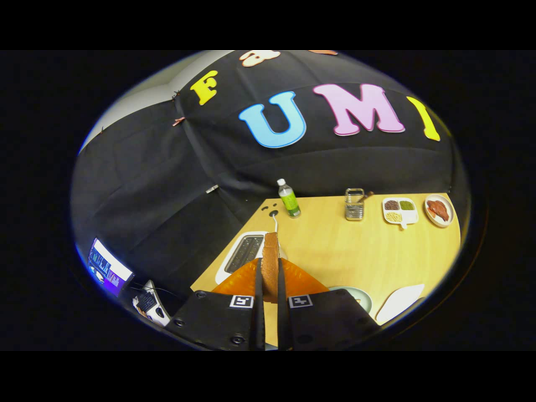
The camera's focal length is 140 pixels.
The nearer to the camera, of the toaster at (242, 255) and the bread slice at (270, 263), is the bread slice.
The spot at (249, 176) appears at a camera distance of 902 mm.
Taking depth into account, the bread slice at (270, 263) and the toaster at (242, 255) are 238 mm apart.
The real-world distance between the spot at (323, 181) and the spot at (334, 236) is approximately 361 mm.
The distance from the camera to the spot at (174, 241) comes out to 748 mm.
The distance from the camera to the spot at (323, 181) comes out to 674 mm.
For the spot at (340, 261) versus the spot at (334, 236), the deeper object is the spot at (334, 236).
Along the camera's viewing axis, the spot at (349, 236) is 414 mm out.
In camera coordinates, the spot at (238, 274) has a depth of 101 mm.
